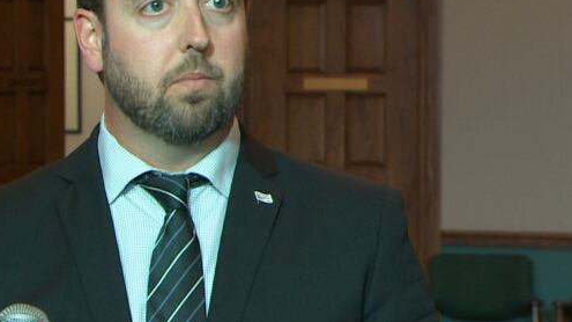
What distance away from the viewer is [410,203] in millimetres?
8859

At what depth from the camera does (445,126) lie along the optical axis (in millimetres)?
8733

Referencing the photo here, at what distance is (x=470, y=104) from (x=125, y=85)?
6.90 meters

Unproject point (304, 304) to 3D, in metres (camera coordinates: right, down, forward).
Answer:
(0.02, 0.17, 1.92)

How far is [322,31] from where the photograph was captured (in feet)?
29.2

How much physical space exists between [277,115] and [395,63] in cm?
71

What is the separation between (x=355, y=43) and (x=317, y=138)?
560 mm

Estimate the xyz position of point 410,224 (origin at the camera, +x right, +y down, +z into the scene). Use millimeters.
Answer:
(668, 337, 8736)

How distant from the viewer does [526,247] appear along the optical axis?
8637 mm

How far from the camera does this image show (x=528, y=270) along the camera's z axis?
832 centimetres

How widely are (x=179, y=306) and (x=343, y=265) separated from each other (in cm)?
21

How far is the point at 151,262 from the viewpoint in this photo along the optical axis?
193 centimetres

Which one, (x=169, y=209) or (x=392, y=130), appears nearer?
(x=169, y=209)

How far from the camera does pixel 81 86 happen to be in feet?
34.7

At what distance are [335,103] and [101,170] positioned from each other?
22.7 ft

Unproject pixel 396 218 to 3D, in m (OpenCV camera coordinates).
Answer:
(0.14, 0.07, 2.01)

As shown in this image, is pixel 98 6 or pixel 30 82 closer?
pixel 98 6

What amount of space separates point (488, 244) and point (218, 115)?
689 centimetres

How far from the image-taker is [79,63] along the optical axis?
10516 mm

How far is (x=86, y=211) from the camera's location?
6.44ft
